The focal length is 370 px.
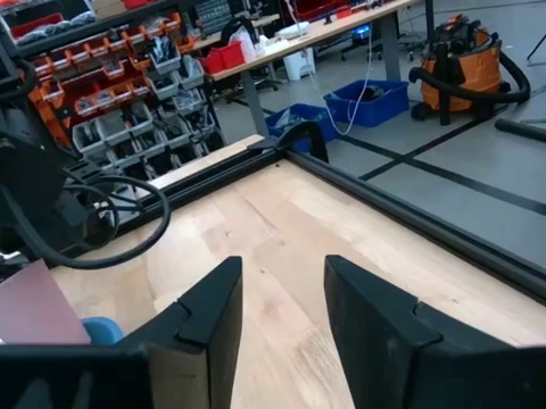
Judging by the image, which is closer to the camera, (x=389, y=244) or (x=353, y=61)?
(x=389, y=244)

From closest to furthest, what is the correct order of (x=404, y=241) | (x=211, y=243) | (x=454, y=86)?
(x=404, y=241) < (x=211, y=243) < (x=454, y=86)

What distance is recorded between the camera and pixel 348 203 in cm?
51.2

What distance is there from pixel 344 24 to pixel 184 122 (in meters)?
1.22

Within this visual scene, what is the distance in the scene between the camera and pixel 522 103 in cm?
245.9

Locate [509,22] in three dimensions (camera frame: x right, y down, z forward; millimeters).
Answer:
(2326, -1809, 3830)

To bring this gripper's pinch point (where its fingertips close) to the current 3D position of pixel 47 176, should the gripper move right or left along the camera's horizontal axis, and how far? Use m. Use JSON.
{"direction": "left", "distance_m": 0.153}

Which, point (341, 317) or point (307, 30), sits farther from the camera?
point (307, 30)

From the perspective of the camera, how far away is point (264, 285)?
16.51 inches

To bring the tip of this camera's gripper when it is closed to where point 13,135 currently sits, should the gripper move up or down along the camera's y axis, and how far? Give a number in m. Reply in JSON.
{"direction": "up", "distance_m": 0.062}

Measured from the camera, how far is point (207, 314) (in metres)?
0.07

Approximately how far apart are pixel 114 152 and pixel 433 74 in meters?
2.08

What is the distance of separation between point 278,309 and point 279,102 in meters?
3.54

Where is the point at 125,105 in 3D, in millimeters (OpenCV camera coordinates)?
(-872, -588, 2121)

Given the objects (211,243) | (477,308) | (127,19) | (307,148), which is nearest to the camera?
(477,308)

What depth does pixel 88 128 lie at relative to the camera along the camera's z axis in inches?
82.51

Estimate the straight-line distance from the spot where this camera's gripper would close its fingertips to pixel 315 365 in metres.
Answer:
0.24

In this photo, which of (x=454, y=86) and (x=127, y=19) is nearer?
(x=127, y=19)

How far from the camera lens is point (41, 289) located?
33.8 centimetres

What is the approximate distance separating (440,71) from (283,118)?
1.15 m

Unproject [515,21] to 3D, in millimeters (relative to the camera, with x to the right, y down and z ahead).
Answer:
(2375, -1807, 3805)

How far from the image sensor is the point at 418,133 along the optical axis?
2.51m

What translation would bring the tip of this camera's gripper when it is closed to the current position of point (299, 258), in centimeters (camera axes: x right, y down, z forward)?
(2.8, 4.5, 33.5)

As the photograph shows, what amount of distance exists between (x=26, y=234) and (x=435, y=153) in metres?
2.29

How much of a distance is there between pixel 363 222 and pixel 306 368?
21.0 cm

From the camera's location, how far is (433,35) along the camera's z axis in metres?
2.48

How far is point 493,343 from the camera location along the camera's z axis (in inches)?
2.38
